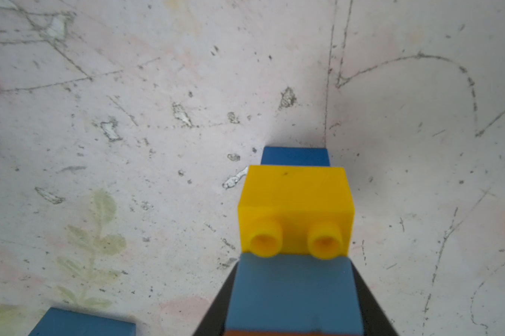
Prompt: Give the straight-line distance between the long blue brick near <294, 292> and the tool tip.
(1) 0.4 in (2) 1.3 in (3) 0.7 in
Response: (2) 1.3 in

